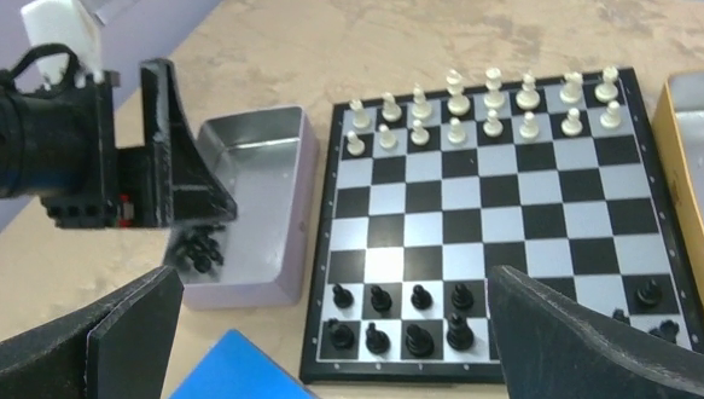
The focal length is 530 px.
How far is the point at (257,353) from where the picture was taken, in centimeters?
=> I'd say 42.2 centimeters.
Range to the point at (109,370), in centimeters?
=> 10.0 centimeters or so.
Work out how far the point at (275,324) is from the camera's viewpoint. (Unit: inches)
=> The depth is 17.3 inches.
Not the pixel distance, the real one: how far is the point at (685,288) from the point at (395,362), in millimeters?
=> That's roughly 206 millimeters.
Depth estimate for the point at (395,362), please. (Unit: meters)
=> Estimated at 0.379 meters.
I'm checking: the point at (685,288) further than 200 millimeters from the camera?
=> yes
